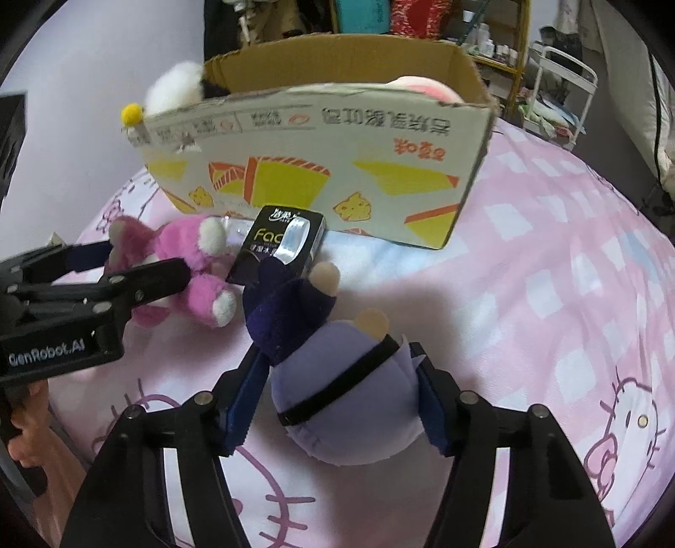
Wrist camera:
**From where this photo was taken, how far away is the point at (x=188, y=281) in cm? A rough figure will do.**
12

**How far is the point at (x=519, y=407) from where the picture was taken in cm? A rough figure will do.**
12

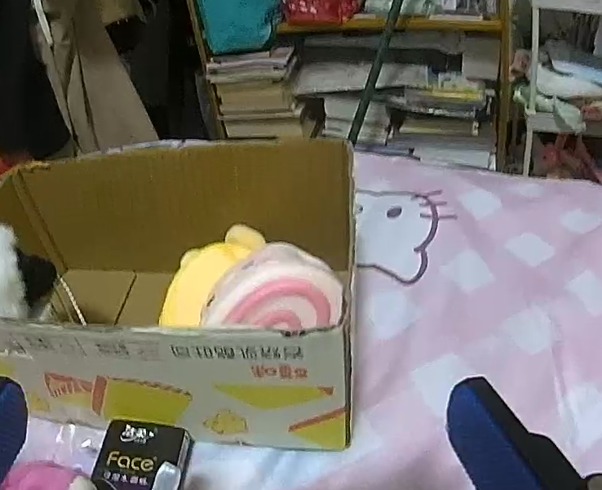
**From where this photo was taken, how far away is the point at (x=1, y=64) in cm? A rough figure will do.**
92

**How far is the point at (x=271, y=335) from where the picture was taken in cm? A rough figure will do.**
20

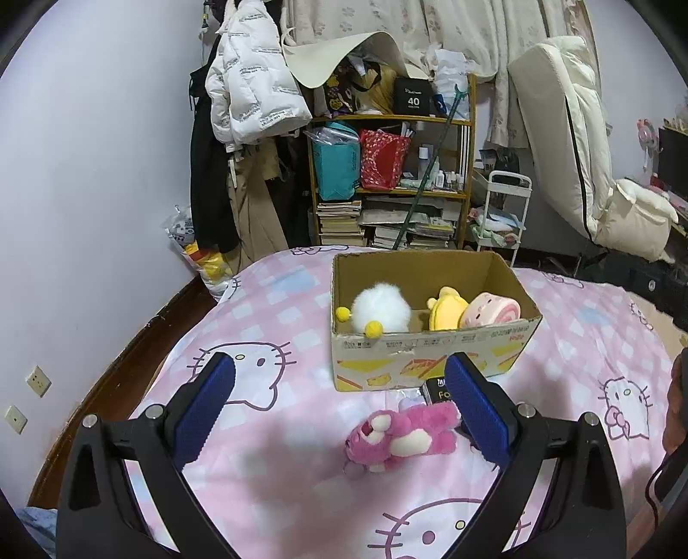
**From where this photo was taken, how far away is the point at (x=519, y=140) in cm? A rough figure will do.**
92

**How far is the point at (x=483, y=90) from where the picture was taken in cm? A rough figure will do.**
90

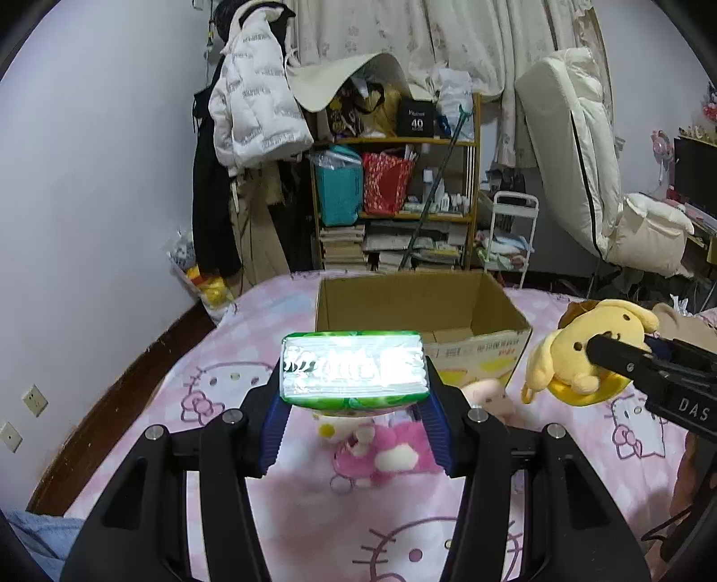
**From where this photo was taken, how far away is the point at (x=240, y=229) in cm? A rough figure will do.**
106

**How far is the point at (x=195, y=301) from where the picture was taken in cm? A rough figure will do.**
121

